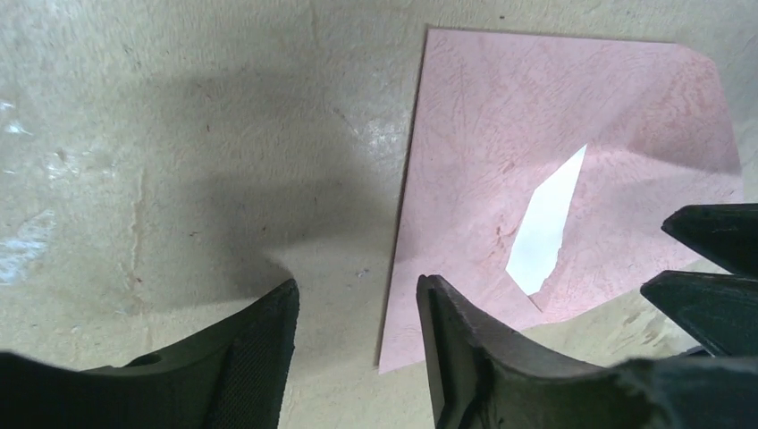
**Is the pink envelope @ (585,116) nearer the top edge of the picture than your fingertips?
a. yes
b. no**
a

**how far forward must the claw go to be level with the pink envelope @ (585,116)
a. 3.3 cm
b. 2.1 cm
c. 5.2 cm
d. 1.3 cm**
c

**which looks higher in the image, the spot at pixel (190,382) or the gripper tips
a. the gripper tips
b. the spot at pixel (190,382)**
a

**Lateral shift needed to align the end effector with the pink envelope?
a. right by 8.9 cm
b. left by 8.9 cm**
a

